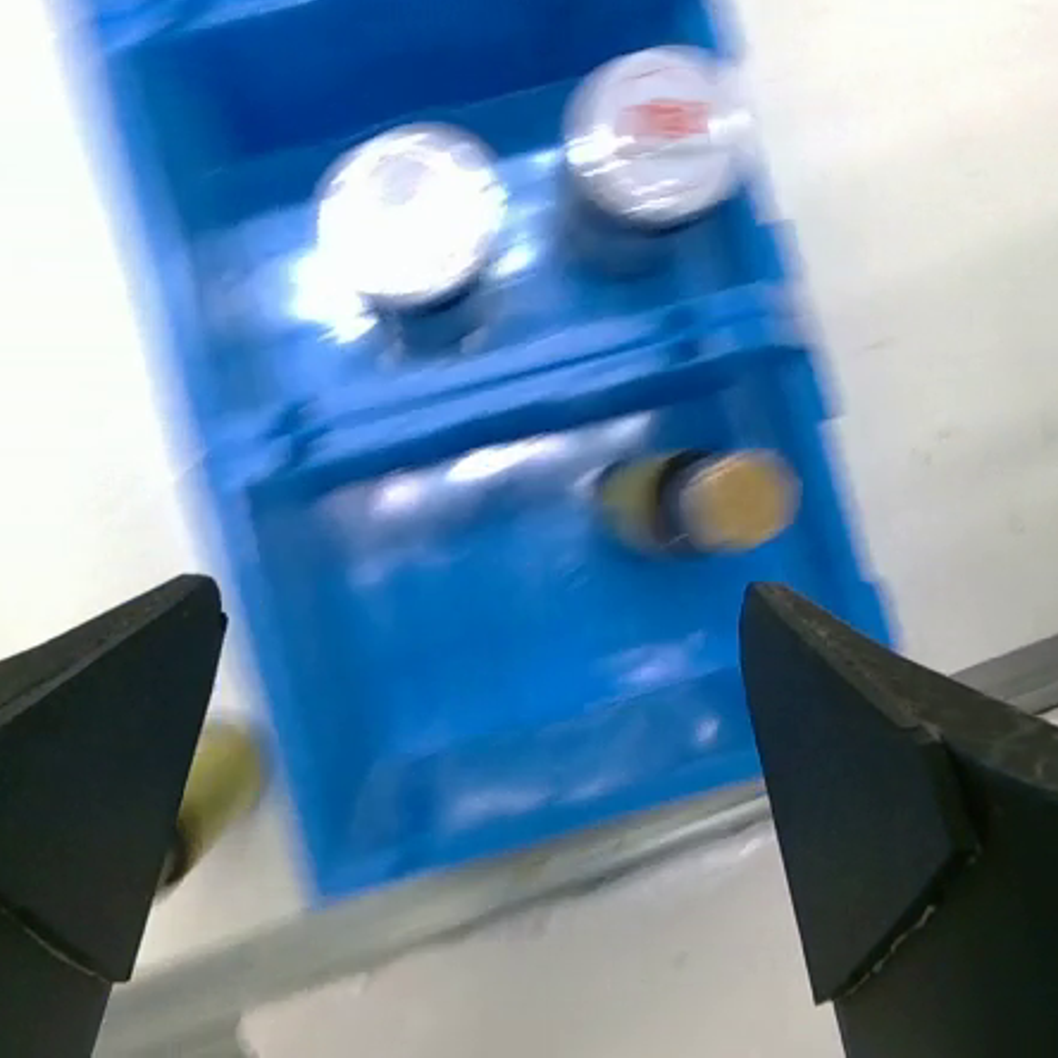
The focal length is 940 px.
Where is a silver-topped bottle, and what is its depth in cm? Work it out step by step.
Pixel: (656, 127)
Endpoints: (565, 162), (742, 162)
Apparent size = 742 − 565 = 177 px
Actual size ≈ 6.2 cm
Distance from the camera = focal length × actual size ÷ apparent size = 940 × 6.2 ÷ 177 = 32.9 cm
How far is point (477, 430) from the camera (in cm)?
33.9
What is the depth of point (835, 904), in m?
0.10
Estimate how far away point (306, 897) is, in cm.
41.4
